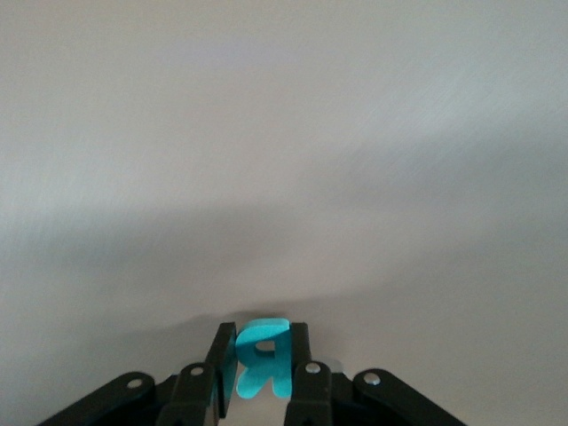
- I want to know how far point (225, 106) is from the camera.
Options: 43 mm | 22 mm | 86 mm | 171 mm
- 171 mm
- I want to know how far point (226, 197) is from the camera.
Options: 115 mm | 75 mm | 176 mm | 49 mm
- 176 mm
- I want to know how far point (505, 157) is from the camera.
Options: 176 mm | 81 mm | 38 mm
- 176 mm
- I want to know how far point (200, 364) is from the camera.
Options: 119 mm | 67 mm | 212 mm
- 119 mm
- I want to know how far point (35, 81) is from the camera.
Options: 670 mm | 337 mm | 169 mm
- 169 mm
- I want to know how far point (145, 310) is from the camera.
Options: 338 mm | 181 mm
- 181 mm
